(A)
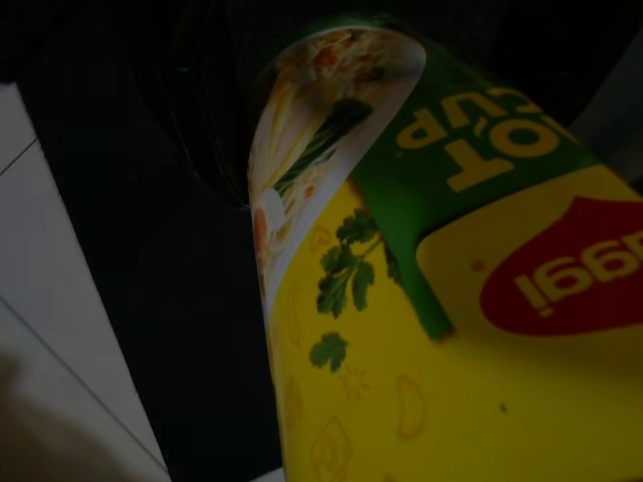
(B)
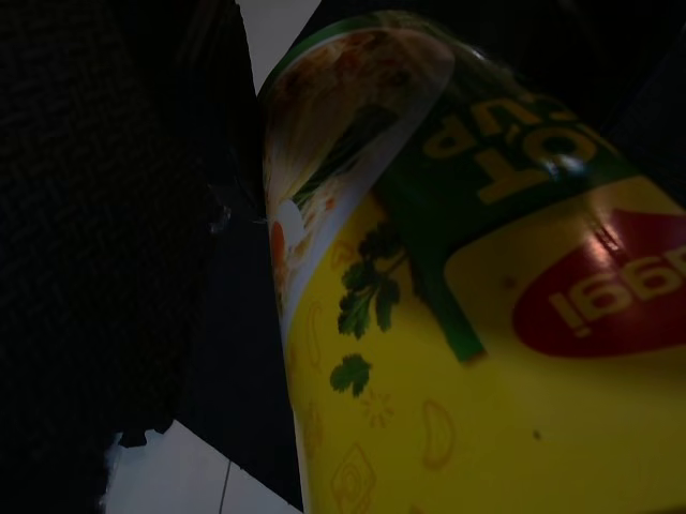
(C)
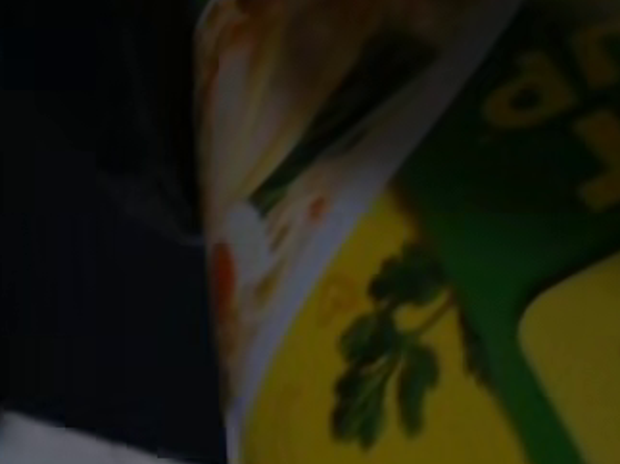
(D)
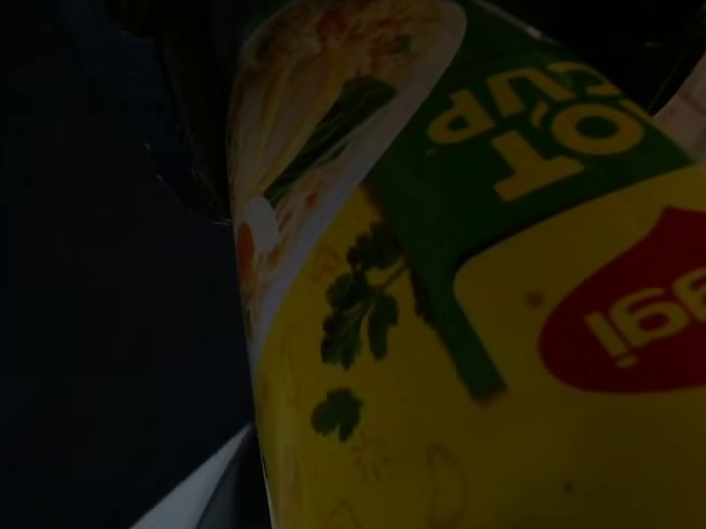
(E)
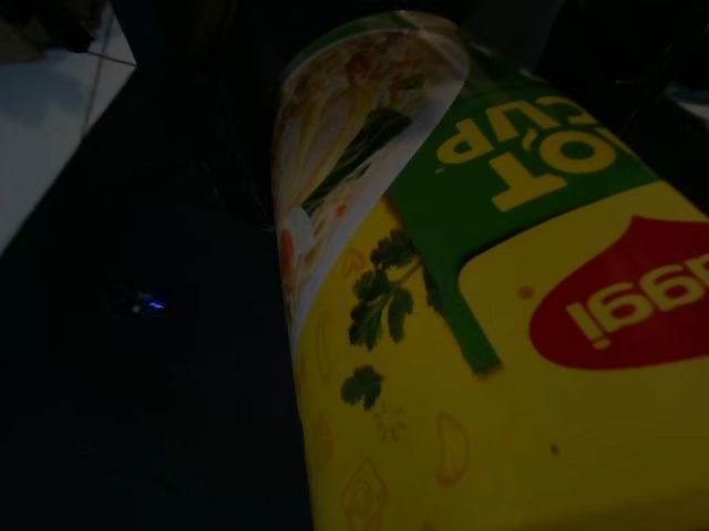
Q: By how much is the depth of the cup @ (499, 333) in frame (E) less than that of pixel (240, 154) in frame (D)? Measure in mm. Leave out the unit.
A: 23
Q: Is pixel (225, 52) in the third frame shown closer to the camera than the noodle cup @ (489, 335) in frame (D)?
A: no
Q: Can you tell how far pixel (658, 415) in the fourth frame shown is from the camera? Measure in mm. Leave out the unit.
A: 52
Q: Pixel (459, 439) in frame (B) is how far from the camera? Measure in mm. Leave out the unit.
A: 54
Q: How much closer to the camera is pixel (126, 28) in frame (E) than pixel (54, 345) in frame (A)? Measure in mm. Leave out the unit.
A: 548
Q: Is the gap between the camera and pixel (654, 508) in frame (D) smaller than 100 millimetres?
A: yes
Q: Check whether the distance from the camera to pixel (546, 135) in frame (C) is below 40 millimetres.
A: no
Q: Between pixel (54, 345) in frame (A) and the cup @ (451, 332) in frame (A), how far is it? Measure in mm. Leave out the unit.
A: 716
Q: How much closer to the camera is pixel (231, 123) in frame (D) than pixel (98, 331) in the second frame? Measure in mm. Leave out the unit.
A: 411
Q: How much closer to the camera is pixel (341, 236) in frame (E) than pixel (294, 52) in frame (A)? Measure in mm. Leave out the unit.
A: 22
